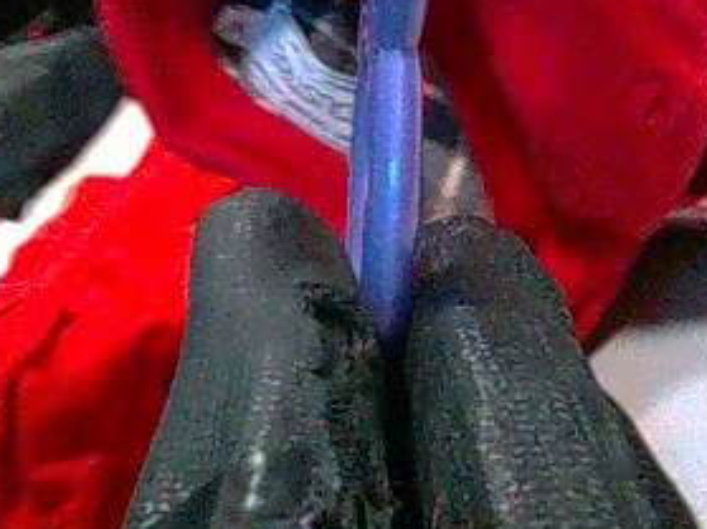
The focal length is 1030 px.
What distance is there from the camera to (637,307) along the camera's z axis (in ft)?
1.043

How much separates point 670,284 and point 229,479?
280mm

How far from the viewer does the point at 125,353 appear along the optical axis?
1.108ft

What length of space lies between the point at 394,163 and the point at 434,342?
0.020 meters

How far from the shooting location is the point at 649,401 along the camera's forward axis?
0.285 metres

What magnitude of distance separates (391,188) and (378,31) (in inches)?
0.58

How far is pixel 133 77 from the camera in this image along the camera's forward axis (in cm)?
20.5

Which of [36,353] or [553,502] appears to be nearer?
[553,502]

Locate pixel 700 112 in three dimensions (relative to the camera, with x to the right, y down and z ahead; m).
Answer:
(0.071, -0.031, 0.214)

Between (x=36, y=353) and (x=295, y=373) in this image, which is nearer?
(x=295, y=373)

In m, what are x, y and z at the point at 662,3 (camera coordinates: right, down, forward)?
(0.058, -0.049, 0.193)

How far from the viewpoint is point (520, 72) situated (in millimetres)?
212

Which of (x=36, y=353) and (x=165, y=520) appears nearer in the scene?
(x=165, y=520)

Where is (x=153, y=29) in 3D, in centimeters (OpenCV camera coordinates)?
(-4.0, -4.7, 20.0)

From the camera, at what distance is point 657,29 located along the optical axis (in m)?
0.197

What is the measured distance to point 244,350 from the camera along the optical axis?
6.8 cm

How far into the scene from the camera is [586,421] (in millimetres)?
67

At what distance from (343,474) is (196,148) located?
6.23 inches

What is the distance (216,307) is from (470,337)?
0.018 m

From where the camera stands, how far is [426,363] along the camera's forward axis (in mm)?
72

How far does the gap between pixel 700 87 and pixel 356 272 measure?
14.9 centimetres
